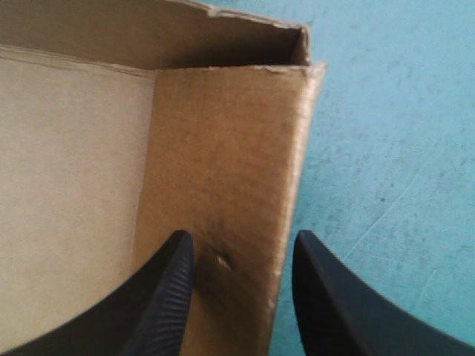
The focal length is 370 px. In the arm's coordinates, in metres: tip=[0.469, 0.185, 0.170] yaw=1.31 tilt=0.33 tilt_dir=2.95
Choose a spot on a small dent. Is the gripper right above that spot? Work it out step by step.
Small dent: at (221, 260)
Where the gripper would land: (240, 257)
Gap right in the image ~ -0.006 m
Gap up in the image ~ 0.000 m
Image right, in the arm's axes = (cos(yaw), sin(yaw)) = (cos(1.31), sin(1.31)) = (0.258, 0.966)
Image up, in the arm's axes = (-sin(yaw), cos(yaw)) = (-0.966, 0.258)
Move = gap right * image right + gap up * image up = -0.006 * (0.258, 0.966) + 0.000 * (-0.966, 0.258) = (-0.002, -0.006) m
New position = tip + move = (0.469, 0.185) + (-0.002, -0.006) = (0.467, 0.179) m
Length of the move = sqrt((-0.002)**2 + (-0.006)**2) = 0.006 m
Lined up (within 0.02 m)? 0.006 < 0.02, so yes
